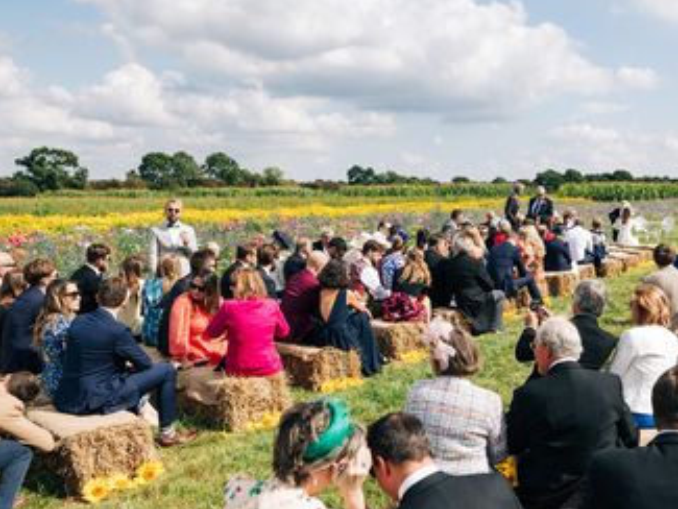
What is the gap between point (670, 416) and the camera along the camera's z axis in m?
3.07

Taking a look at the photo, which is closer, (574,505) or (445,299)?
(574,505)

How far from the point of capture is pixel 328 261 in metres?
11.0

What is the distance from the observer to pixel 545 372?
491cm

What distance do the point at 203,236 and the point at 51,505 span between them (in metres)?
19.0

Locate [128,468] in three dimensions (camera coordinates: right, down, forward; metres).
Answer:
(-1.95, 2.02, 7.20)

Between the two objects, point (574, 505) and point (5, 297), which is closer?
point (574, 505)

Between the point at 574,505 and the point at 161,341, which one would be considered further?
the point at 161,341

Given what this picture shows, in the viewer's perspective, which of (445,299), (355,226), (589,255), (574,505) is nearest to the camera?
(574,505)

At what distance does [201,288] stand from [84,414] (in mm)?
2437

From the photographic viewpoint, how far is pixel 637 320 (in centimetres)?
625

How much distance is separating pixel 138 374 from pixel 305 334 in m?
2.84

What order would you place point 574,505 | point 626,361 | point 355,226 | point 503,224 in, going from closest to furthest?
point 574,505
point 626,361
point 503,224
point 355,226

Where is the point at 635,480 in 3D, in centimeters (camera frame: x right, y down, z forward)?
(122, 93, 285)

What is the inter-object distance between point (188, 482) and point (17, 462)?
4.60 ft

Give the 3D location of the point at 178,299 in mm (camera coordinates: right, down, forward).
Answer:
(-1914, 583, 9530)

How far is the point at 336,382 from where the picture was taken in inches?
393

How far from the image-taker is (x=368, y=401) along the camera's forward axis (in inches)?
361

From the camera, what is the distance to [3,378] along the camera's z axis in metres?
8.72

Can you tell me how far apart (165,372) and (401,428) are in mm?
5559

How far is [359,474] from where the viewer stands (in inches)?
136

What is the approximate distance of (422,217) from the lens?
33.3 m

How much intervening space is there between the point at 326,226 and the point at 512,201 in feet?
34.9
